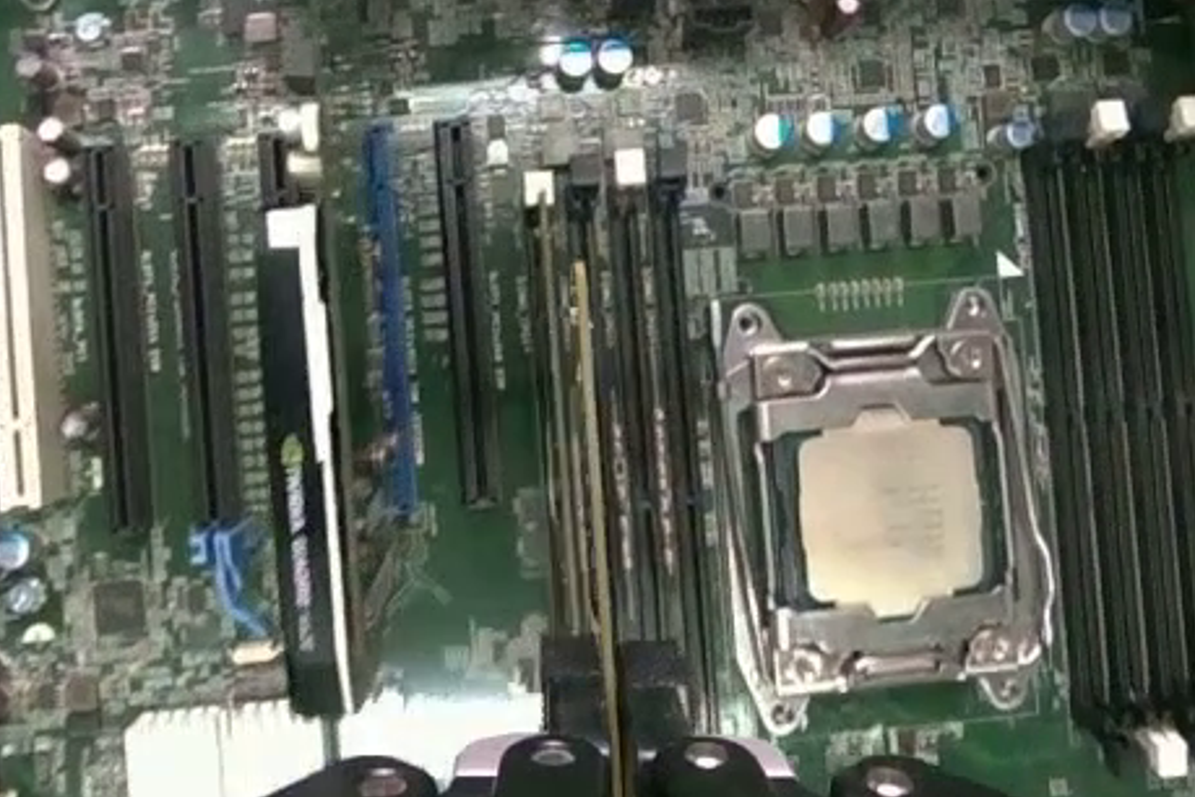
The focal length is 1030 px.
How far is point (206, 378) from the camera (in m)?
0.241
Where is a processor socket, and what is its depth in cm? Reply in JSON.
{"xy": [889, 524], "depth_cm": 24.3}
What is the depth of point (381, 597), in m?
0.200
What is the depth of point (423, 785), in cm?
10.4
